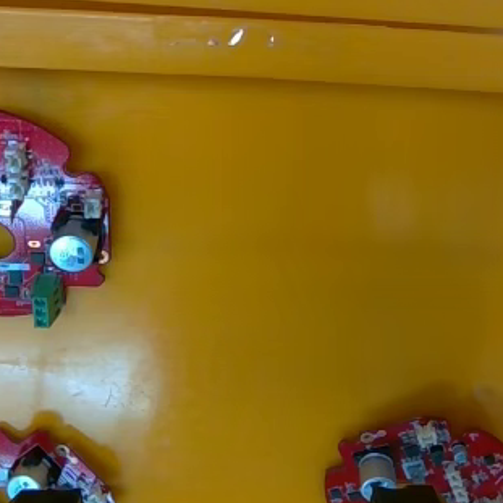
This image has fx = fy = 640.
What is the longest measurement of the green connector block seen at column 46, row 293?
2.0 centimeters

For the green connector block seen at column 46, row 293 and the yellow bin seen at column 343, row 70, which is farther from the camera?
the green connector block

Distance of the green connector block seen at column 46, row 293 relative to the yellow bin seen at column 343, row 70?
14.3 centimeters

